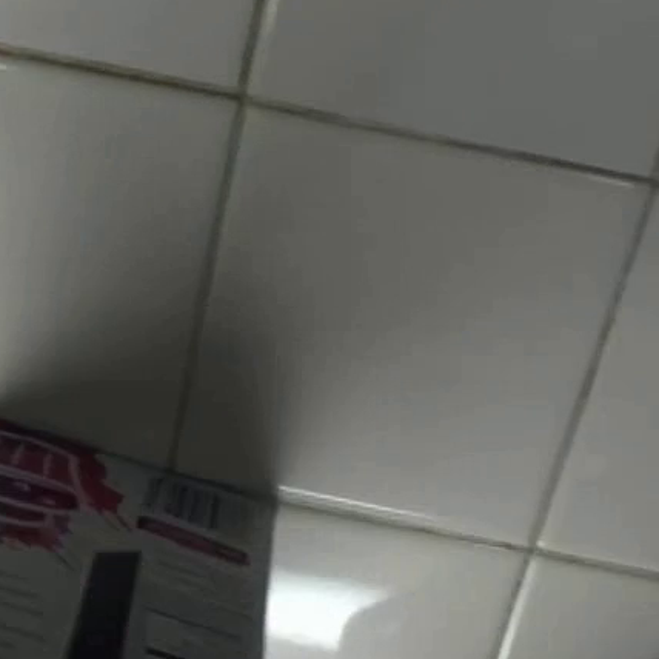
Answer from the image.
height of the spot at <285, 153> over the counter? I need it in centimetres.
0.0 cm

